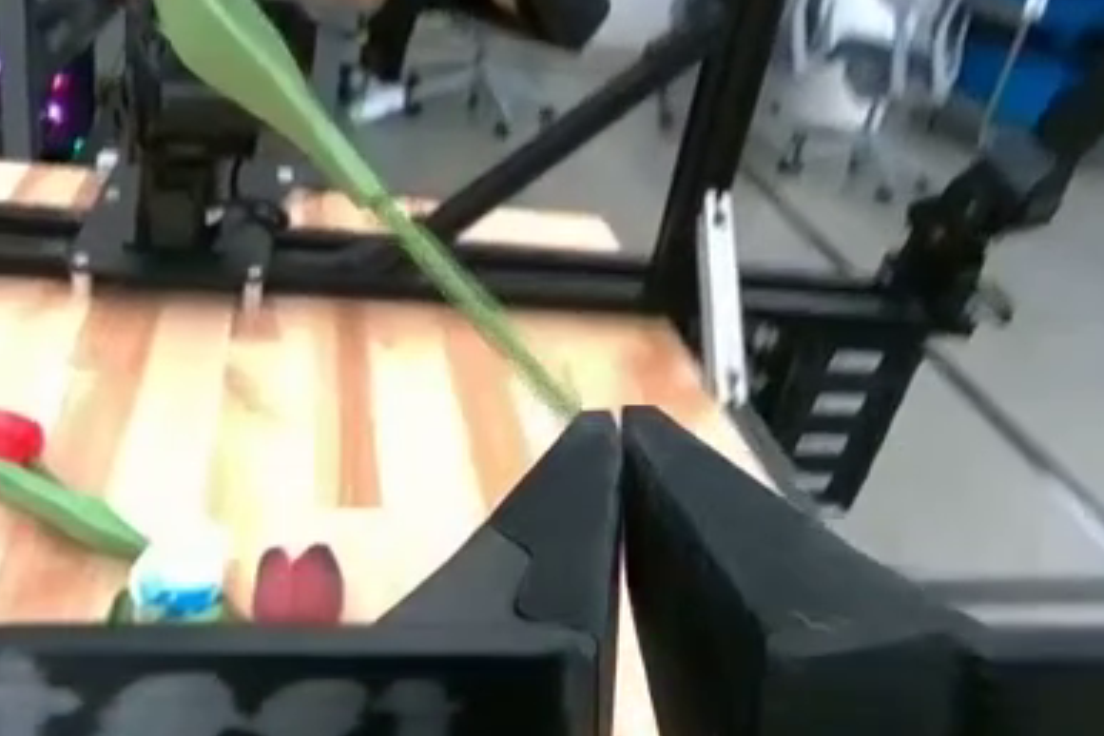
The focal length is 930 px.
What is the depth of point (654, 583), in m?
0.086
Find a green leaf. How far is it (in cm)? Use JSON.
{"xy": [215, 24], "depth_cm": 17.9}
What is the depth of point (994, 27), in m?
4.205
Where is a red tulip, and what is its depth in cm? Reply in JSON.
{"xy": [298, 597], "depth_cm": 37.3}
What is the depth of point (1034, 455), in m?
2.280
